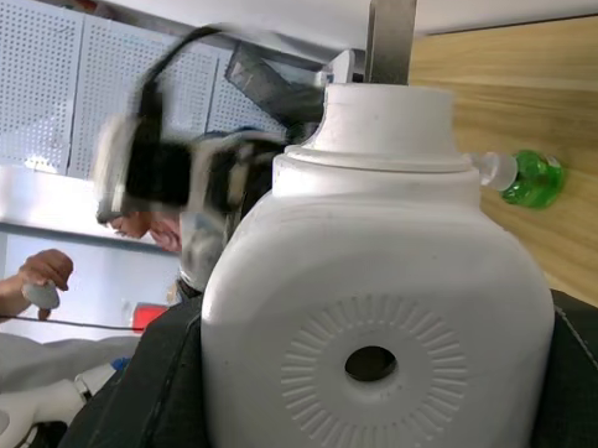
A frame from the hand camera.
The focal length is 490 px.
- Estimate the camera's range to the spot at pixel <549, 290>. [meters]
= 0.074
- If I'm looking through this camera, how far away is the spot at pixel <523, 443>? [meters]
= 0.076
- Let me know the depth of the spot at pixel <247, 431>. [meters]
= 0.076
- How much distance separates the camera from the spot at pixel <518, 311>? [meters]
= 0.070
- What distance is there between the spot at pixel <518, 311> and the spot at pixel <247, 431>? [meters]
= 0.046
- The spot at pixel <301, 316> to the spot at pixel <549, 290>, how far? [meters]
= 0.040
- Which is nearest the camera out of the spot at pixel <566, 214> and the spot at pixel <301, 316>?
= spot at pixel <301, 316>
